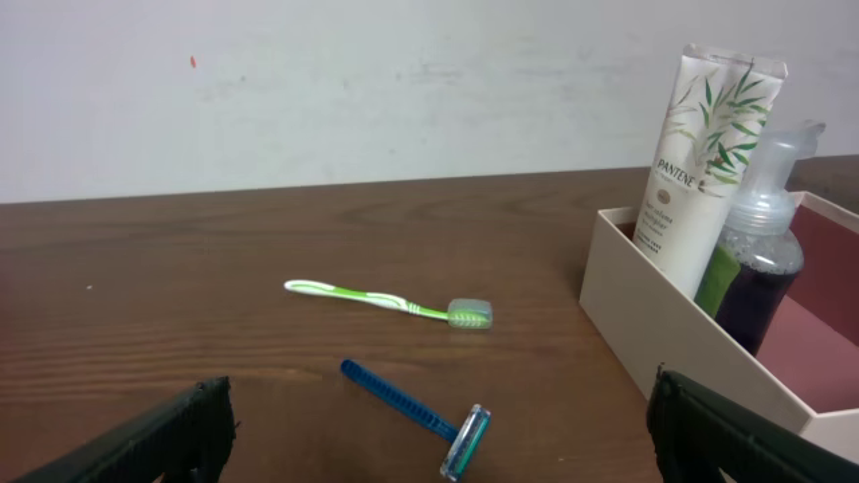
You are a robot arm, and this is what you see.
**In a frame centered on the white Pantene tube located at <729, 82> with image x pointing right, is the x coordinate of the green toothbrush located at <470, 313> negative or positive?**
negative

**If the white Pantene tube located at <729, 82> were pushed toward the right edge of the photo, would it get horizontally farther from the blue razor located at <463, 438>?**
yes

**If the green toothbrush located at <470, 313> were put where the white Pantene tube located at <729, 82> is and the white Pantene tube located at <729, 82> where the green toothbrush located at <470, 313> is, would the white Pantene tube located at <729, 82> be moving away from the camera?**
yes

